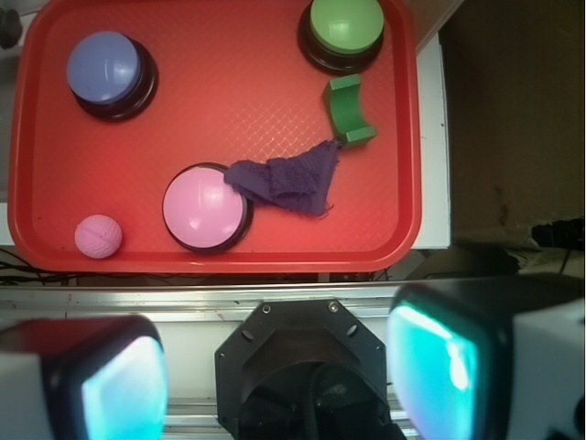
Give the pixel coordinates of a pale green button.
[342, 28]
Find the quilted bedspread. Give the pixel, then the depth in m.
I can't tell, because I don't see any quilted bedspread.
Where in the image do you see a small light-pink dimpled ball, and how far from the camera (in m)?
[99, 237], 0.261 meters
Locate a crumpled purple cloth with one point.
[288, 178]
